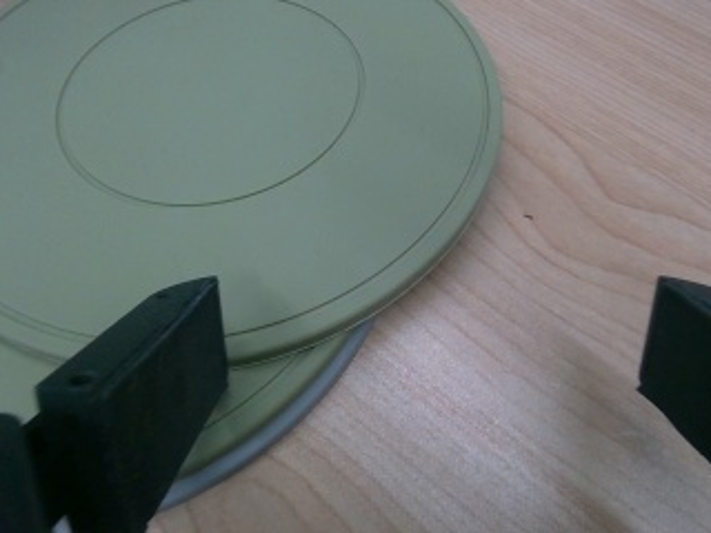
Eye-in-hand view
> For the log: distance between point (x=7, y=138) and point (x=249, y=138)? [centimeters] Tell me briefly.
About 6.8 cm apart.
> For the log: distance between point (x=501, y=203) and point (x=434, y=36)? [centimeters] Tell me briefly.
About 5.2 cm apart.
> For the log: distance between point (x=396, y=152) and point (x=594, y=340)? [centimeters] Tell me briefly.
About 6.8 cm apart.
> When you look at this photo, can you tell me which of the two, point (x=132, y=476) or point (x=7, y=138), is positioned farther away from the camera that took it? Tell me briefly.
point (x=7, y=138)
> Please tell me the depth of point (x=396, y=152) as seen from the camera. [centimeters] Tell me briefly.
Close to 12.3 cm.
